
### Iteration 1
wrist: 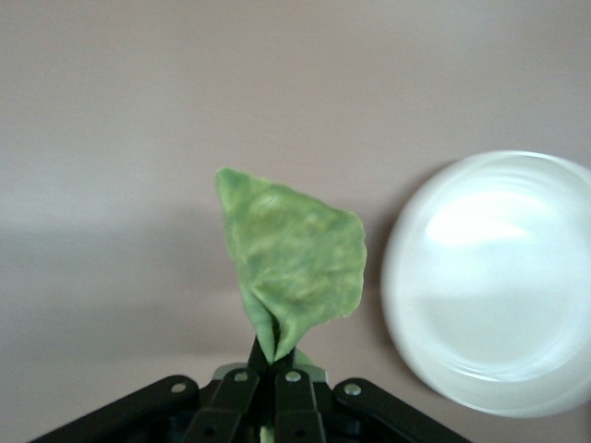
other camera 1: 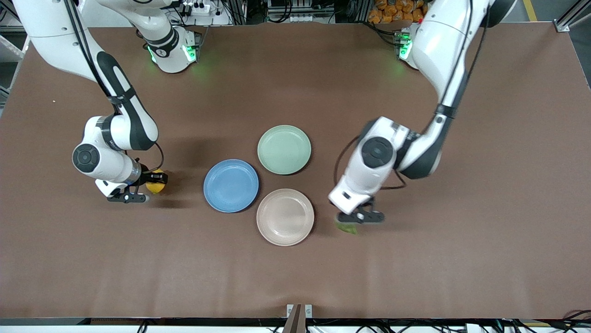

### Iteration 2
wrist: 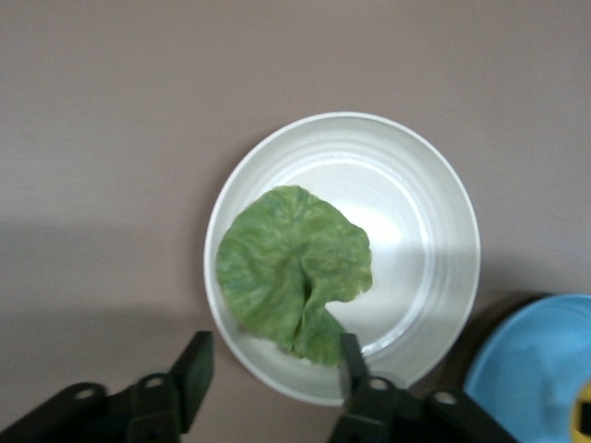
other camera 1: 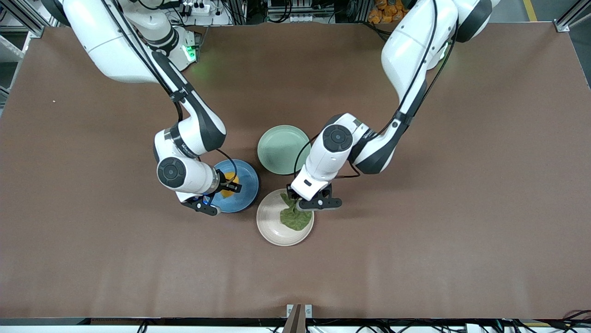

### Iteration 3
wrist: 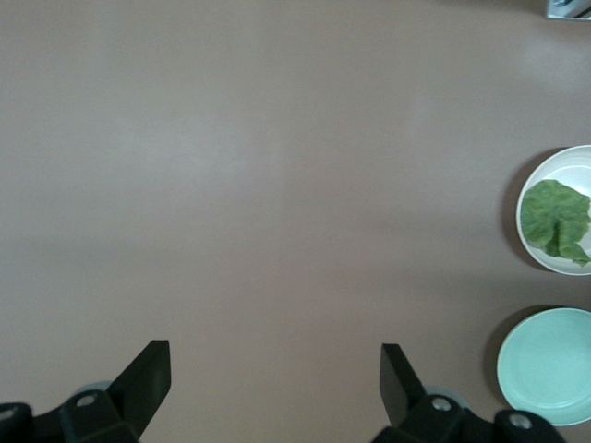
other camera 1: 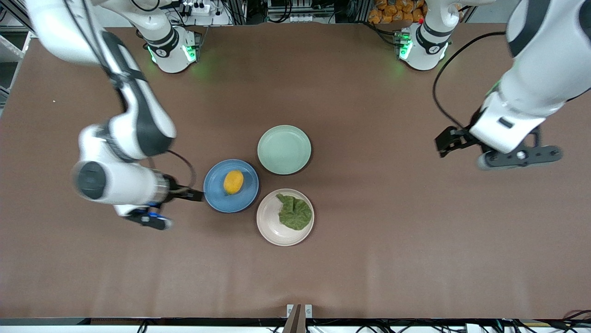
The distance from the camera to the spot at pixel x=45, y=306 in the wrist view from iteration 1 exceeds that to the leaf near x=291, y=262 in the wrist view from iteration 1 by 13.9 centimeters.
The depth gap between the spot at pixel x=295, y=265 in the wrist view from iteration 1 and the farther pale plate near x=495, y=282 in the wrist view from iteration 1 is 15.2 centimeters.
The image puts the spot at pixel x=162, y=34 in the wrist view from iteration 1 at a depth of 27.0 centimeters.
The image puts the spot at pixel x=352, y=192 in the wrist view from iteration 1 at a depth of 28.0 centimeters.
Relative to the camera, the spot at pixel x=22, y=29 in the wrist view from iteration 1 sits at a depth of 26.4 centimeters.
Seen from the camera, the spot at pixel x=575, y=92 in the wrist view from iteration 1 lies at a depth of 28.9 centimeters.
